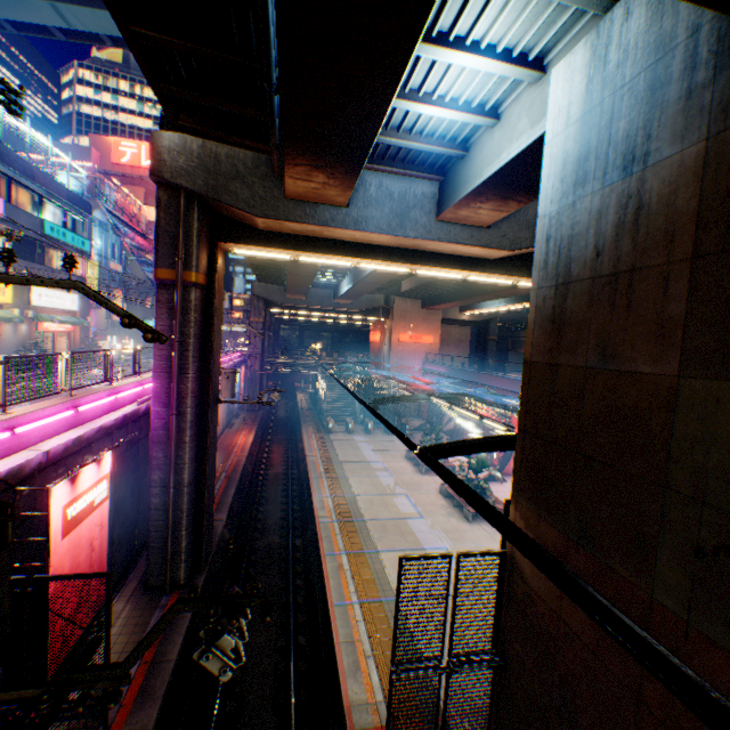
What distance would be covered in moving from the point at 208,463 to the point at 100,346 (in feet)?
81.1

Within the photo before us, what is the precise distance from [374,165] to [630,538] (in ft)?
39.9

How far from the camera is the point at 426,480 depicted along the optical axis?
82.2 feet

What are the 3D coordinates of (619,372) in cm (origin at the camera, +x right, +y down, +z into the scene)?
(392, 11, 561)

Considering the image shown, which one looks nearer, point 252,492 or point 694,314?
point 694,314

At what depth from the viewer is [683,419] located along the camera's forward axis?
468 cm

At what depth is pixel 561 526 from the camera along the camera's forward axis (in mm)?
6586

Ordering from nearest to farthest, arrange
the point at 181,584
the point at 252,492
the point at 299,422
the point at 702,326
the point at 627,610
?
the point at 702,326 < the point at 627,610 < the point at 181,584 < the point at 252,492 < the point at 299,422

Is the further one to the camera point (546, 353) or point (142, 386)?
point (142, 386)

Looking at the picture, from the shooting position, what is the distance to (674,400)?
15.7 ft

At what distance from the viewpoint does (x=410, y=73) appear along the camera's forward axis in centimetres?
848

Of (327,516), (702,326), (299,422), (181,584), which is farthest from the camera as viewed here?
(299,422)

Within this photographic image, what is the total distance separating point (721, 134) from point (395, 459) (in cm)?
2703

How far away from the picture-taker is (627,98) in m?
5.73

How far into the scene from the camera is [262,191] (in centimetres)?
1209

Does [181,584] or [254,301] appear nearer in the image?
[181,584]

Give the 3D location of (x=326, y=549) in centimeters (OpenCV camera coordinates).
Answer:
(-169, 813, 1611)

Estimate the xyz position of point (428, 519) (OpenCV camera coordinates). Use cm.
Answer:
(337, 824, 1945)

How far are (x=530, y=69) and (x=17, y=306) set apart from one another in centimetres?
2934

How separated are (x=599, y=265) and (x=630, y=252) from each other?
0.56m

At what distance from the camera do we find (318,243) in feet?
45.8

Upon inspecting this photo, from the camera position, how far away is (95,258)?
33.8 meters

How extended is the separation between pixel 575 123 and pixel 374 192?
7.19 m
